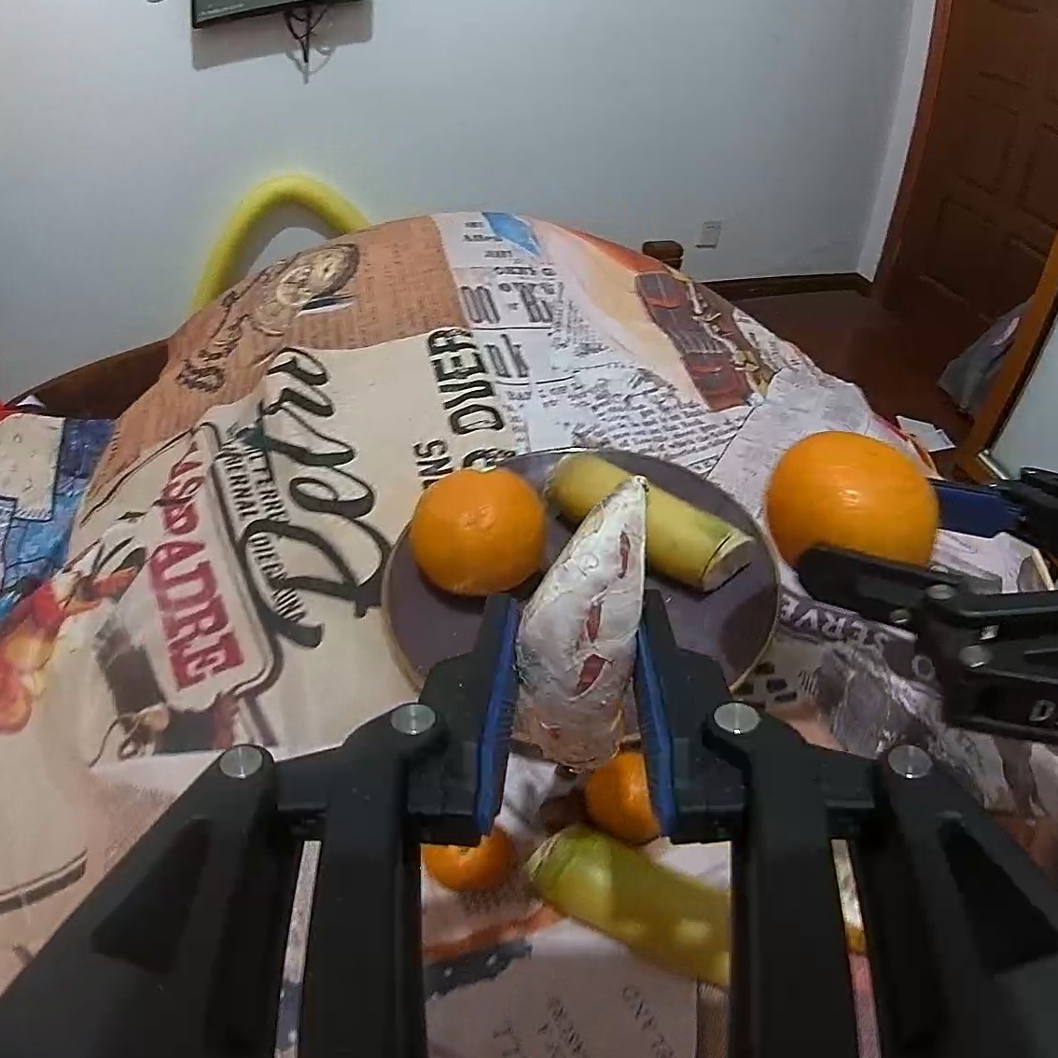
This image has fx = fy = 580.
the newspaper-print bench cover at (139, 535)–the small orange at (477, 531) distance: 9.5 inches
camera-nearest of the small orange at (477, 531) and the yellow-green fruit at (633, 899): The yellow-green fruit
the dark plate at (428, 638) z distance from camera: 9.7 inches
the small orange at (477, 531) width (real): 2.6 inches
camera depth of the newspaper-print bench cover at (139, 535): 11.4 inches
